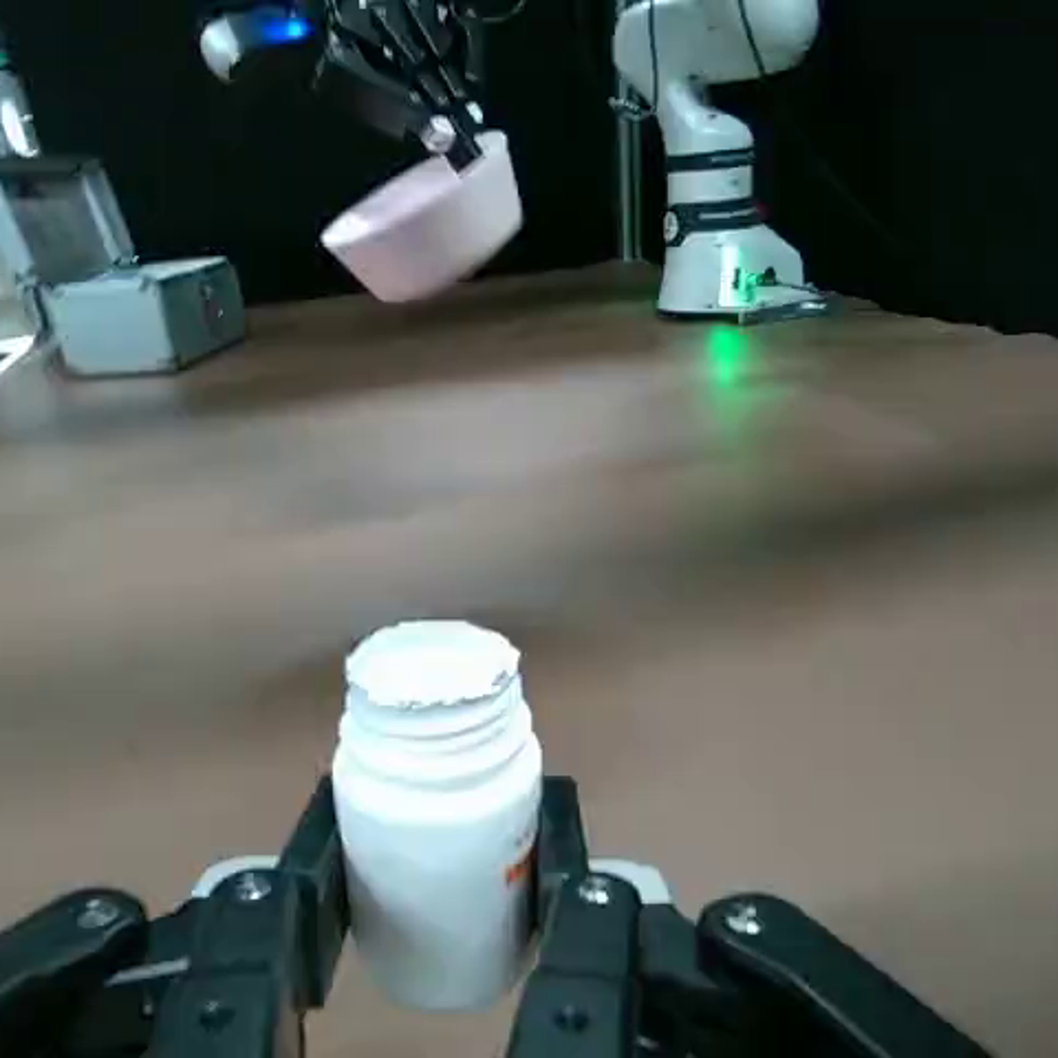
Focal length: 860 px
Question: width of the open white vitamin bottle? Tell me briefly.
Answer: Close to 3.0 centimetres.

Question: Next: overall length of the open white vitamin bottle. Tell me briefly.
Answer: 6.0 centimetres.

